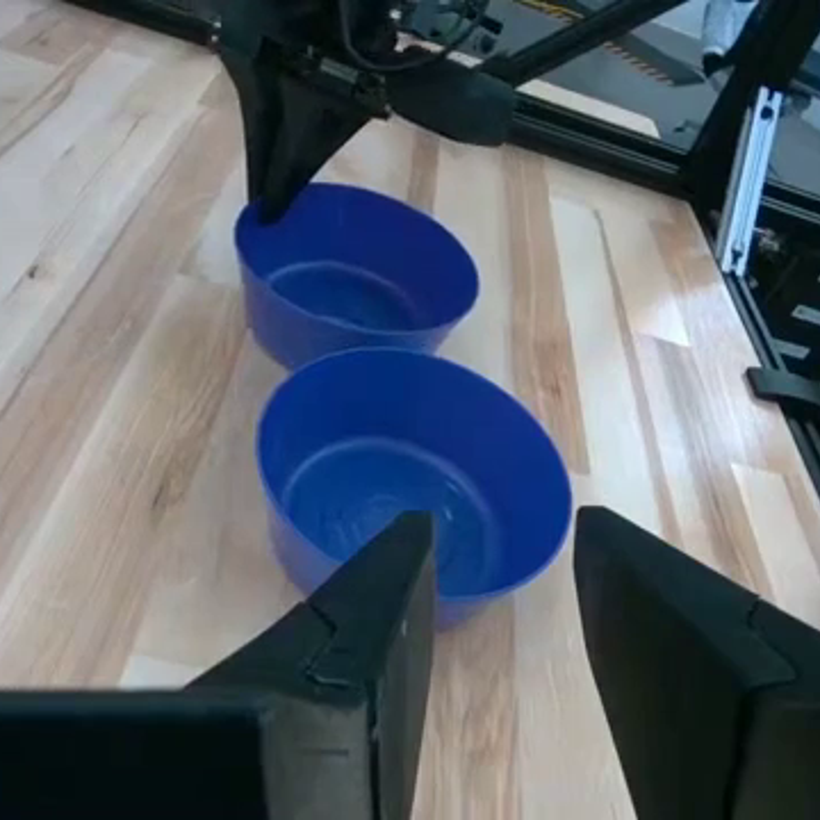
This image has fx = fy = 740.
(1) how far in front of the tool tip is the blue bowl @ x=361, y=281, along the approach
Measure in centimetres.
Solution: 31.7cm
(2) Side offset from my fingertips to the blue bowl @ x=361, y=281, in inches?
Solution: 2.3in to the left
